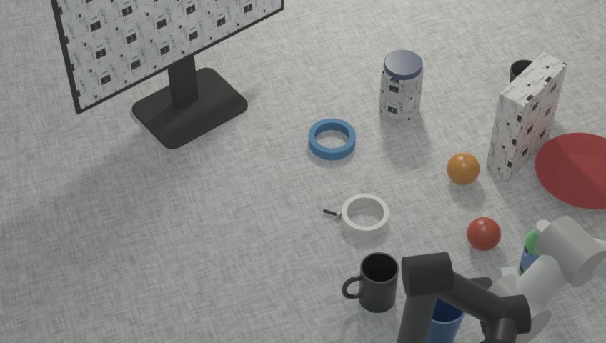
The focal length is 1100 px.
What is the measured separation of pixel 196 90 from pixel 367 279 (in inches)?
26.06

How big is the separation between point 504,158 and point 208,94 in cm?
67.5

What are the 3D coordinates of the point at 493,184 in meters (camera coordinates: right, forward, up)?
(0.399, 2.295, -0.028)

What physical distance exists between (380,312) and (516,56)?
796mm

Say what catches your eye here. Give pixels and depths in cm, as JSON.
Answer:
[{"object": "monitor", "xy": [152, 46], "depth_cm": 223.8}]

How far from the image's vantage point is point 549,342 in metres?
2.040

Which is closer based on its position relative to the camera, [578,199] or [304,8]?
[578,199]

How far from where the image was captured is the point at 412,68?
2318mm

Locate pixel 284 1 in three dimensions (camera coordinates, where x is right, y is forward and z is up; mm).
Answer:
(-45, 2687, 418)

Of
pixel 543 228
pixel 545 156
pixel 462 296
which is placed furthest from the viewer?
pixel 545 156

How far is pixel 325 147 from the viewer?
233.3 cm

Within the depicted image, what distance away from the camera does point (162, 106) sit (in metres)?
2.435

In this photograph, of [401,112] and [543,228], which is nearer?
[543,228]

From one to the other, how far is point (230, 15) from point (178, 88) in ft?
0.655

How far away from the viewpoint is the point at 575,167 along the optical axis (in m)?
2.321

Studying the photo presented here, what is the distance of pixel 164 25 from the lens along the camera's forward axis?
2.223m

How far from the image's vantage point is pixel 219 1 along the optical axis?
228.4 cm

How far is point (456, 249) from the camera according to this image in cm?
218.3
